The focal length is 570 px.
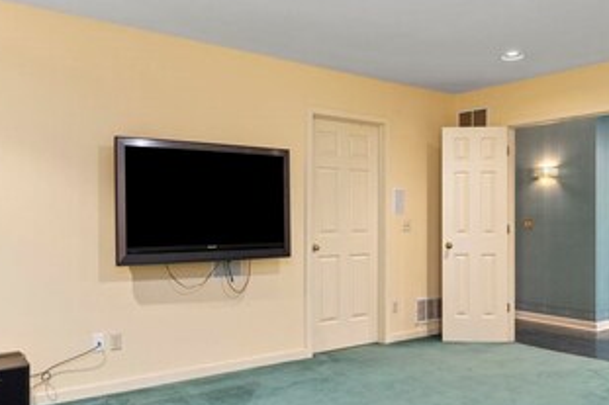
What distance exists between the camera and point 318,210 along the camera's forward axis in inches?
203

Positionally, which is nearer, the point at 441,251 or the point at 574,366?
the point at 574,366

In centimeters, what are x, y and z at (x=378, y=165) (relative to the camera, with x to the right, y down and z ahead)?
(74, -35, 558)

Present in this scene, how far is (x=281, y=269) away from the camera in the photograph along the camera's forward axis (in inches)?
189

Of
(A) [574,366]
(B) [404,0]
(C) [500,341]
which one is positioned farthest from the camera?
(C) [500,341]

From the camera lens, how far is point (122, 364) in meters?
4.02

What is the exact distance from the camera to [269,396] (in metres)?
3.86

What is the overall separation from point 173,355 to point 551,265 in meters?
4.54

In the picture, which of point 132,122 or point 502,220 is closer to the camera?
point 132,122

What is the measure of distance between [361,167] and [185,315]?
7.19ft

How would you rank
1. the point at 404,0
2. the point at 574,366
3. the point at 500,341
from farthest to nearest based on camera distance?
the point at 500,341 > the point at 574,366 > the point at 404,0

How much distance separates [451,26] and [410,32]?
0.96 ft

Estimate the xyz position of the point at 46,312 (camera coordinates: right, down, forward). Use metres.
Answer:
(-1.65, 0.72, 3.78)

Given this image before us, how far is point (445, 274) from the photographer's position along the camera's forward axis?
18.3ft

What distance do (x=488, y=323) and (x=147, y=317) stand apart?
322cm

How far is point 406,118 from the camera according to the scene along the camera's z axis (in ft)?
18.9

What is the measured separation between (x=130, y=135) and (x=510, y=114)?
11.6 ft

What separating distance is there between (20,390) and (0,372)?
150mm

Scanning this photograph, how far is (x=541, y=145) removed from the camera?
672cm

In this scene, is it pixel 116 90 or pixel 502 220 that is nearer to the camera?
pixel 116 90

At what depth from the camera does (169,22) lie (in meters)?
4.06

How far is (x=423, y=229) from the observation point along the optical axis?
19.2 ft

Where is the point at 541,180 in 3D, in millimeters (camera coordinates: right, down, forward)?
(2842, -246, 6706)
